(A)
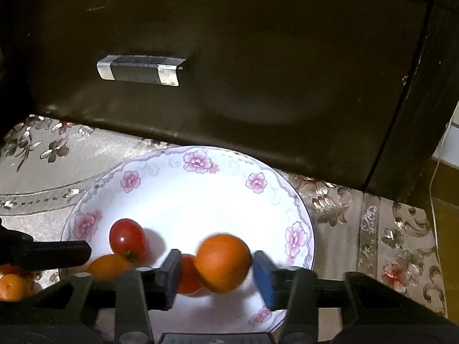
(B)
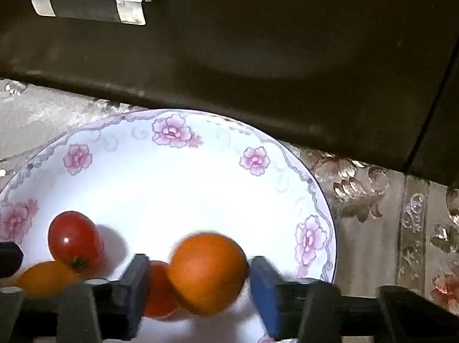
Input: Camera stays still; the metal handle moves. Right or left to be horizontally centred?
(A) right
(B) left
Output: (A) right
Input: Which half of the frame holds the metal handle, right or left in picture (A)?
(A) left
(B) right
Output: (A) left
